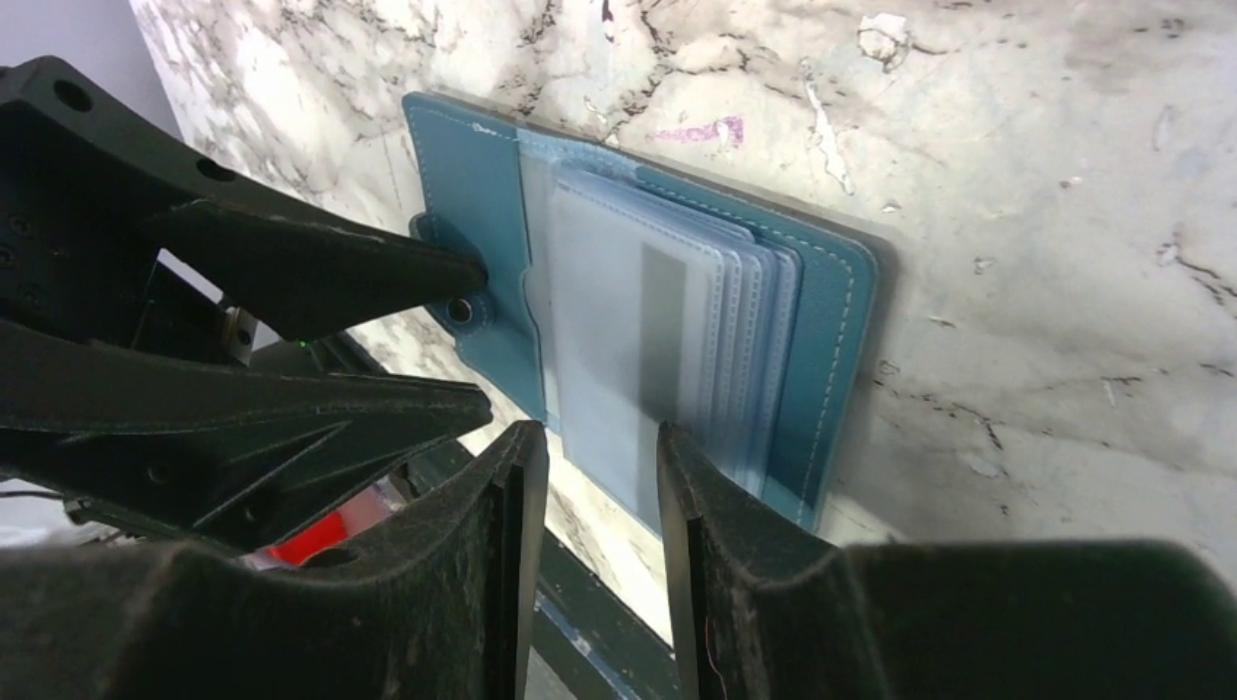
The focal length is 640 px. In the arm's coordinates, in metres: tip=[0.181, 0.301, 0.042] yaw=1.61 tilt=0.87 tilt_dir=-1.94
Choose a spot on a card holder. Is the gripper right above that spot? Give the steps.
Card holder: at (496, 164)
Going straight down, the gripper lands at: (647, 406)
Offset right in the picture ≈ -0.063 m
Offset up in the picture ≈ 0.047 m
Picture right, in the arm's axes = (cos(yaw), sin(yaw)) = (cos(1.61), sin(1.61)) = (-0.039, 0.999)
Picture up, in the arm's axes = (-sin(yaw), cos(yaw)) = (-0.999, -0.039)
Move = offset right · picture right + offset up · picture up = -0.063 · (-0.039, 0.999) + 0.047 · (-0.999, -0.039) = (-0.044, -0.065) m
Target = tip + move = (0.181, 0.301) + (-0.044, -0.065) = (0.137, 0.236) m
Distance to move = √((-0.044)² + (-0.065)²) = 0.078 m
Lined up (within 0.02 m)? 0.078 ≥ 0.02, so no
